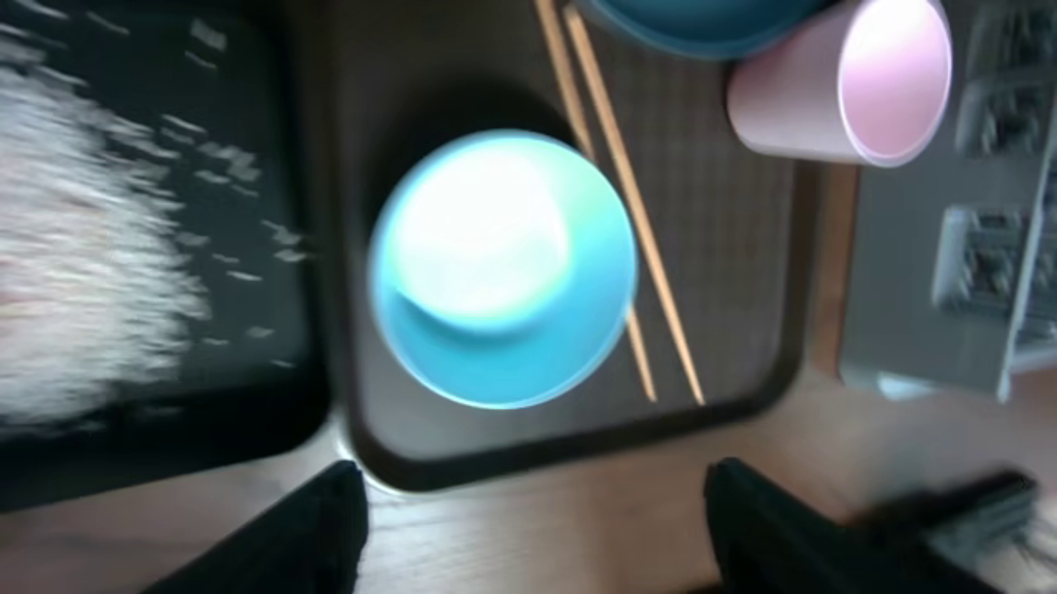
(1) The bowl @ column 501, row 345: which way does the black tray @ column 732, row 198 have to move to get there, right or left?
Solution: left
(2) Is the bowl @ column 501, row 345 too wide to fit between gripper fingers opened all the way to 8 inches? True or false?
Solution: false
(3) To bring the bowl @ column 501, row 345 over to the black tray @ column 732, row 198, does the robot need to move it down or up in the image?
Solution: up
